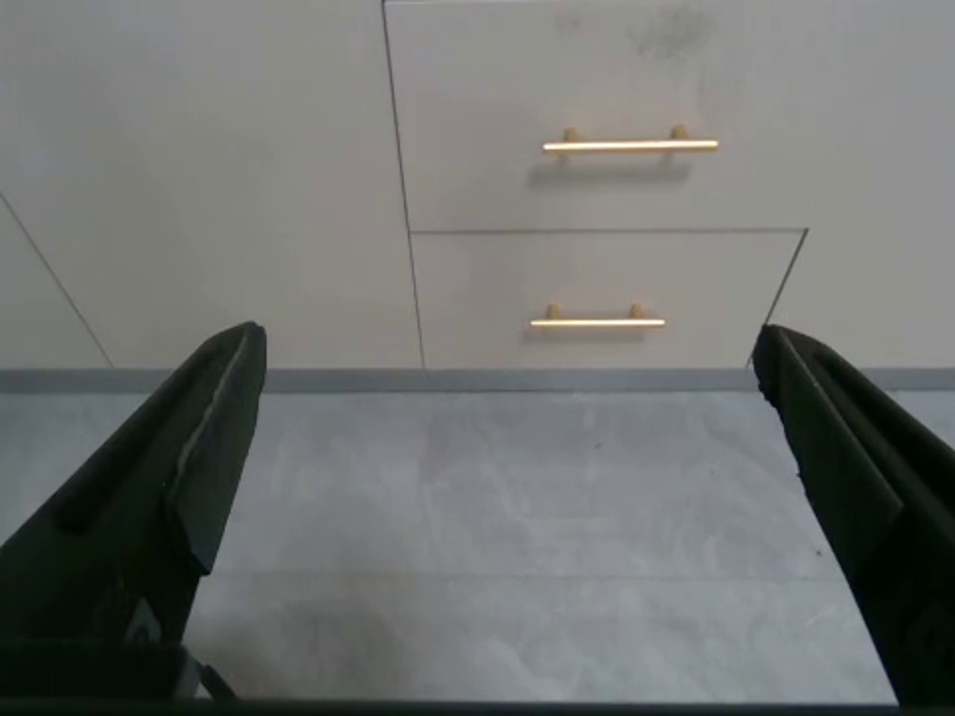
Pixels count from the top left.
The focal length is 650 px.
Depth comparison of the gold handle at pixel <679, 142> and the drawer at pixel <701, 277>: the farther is the drawer.
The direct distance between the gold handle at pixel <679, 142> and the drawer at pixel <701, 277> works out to 7.7 inches.
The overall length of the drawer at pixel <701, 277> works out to 16.3 inches.
